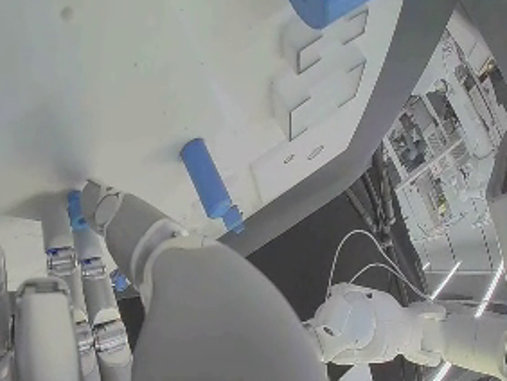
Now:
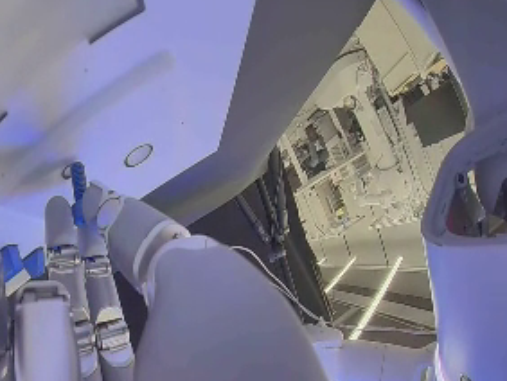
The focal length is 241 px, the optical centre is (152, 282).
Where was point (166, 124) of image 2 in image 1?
[329, 134]
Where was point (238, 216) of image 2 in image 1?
[348, 208]
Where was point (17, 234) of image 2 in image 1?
[240, 197]
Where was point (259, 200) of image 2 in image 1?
[366, 193]
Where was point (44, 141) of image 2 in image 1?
[287, 140]
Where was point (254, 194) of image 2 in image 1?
[361, 189]
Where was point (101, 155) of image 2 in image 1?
[300, 151]
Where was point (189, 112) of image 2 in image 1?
[341, 127]
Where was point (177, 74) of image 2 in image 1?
[343, 109]
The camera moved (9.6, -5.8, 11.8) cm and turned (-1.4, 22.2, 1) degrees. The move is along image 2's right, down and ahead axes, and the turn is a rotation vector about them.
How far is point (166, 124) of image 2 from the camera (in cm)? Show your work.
In image 1: (329, 134)
Lens distortion: too large to triangulate
Estimated depth: about 15.0 cm
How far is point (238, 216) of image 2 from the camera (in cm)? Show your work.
In image 1: (348, 208)
Lens distortion: too large to triangulate
Estimated depth: about 68.9 cm
